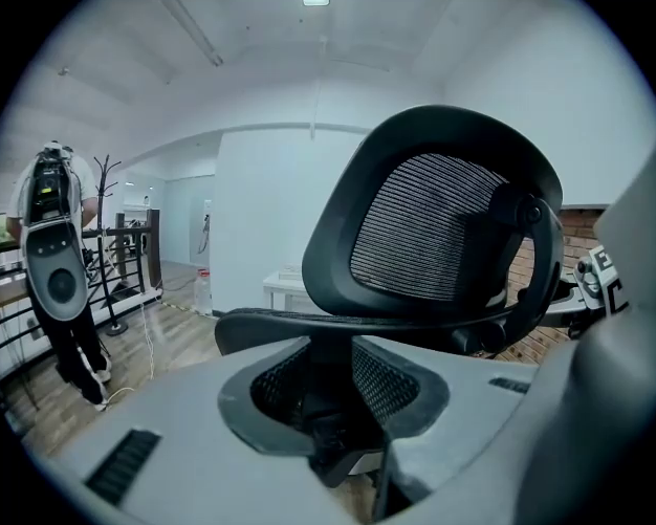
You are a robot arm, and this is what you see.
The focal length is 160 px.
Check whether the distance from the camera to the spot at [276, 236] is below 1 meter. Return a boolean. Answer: False
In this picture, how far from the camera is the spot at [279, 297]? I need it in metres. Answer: About 1.59 meters
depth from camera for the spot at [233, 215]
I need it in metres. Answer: About 1.47 meters
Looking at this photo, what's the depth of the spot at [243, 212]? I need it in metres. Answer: About 1.46 meters
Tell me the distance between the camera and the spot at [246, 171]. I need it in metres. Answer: About 1.37 meters
